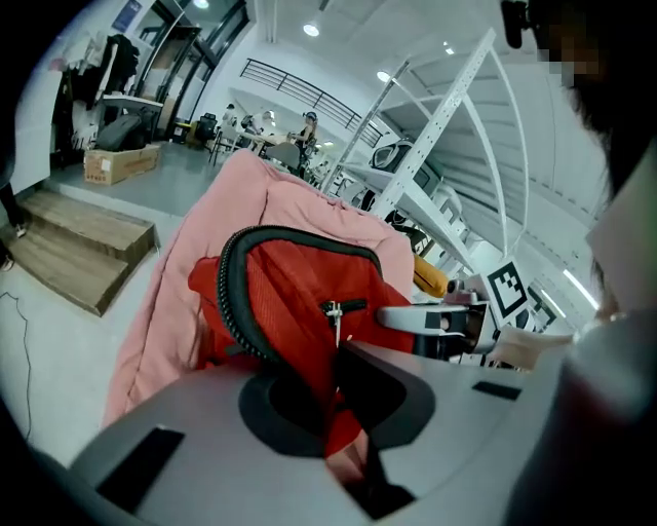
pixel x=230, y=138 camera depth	7 feet
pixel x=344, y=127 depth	14 feet
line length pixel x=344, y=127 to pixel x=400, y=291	20 feet
